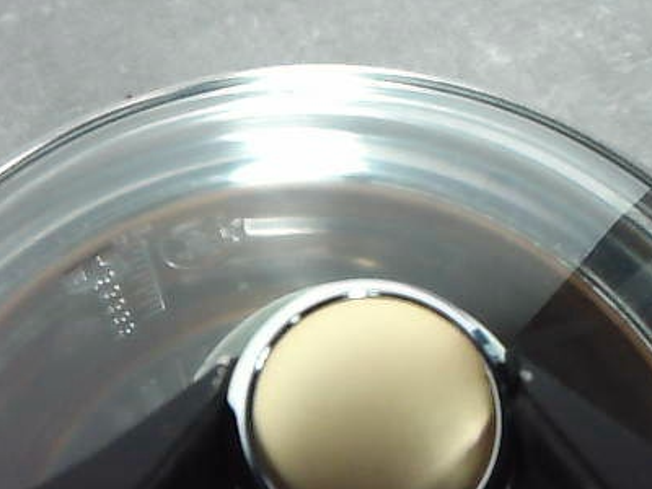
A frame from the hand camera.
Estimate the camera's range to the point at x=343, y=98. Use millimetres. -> 224 millimetres
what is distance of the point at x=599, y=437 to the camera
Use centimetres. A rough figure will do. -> 10 centimetres
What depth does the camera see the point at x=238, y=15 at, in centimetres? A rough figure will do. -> 43 centimetres
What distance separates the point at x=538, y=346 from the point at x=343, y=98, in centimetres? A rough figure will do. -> 9 centimetres
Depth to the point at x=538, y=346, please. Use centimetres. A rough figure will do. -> 21 centimetres
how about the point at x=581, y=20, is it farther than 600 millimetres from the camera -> no
